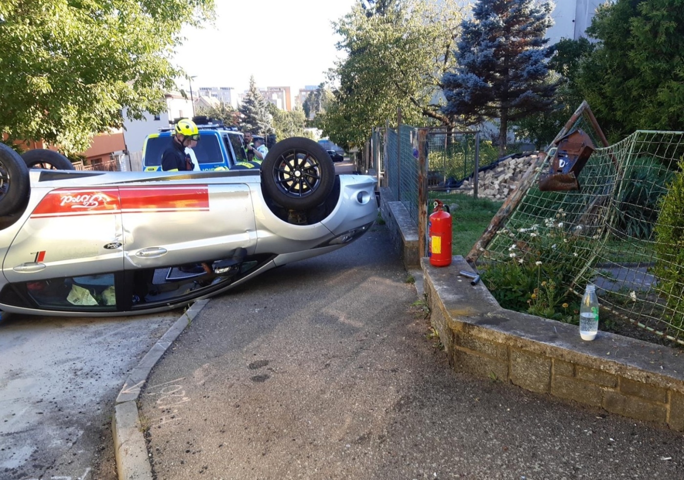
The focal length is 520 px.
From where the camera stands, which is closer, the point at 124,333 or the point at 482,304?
the point at 482,304

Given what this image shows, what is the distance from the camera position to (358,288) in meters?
6.17

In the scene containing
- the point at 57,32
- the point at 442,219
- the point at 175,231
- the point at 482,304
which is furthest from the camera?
the point at 57,32

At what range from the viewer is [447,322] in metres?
3.99

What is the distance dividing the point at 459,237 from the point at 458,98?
1247 centimetres

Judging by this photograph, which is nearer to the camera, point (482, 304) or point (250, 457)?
point (250, 457)

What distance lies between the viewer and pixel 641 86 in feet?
34.3

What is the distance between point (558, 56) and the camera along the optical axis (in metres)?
18.2

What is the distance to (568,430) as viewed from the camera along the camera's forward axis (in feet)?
10.2

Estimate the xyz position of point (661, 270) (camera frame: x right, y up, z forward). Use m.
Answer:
(2.24, -0.22, 3.66)

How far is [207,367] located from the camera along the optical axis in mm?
4355

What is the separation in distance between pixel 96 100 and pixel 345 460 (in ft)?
34.0

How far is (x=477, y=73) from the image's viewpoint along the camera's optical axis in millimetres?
19234

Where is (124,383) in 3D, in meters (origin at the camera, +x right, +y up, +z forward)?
(-1.79, -1.18, 4.31)

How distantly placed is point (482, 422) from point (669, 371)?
1.09m

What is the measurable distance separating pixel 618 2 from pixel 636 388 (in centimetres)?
1066

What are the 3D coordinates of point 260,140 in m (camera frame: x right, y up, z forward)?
(-3.86, 4.71, 24.80)

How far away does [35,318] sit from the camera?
6309 millimetres

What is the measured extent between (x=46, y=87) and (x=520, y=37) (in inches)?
631

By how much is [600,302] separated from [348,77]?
18.2 m

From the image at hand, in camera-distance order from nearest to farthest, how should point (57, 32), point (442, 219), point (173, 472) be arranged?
point (173, 472)
point (442, 219)
point (57, 32)

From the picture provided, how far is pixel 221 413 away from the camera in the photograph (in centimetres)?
362
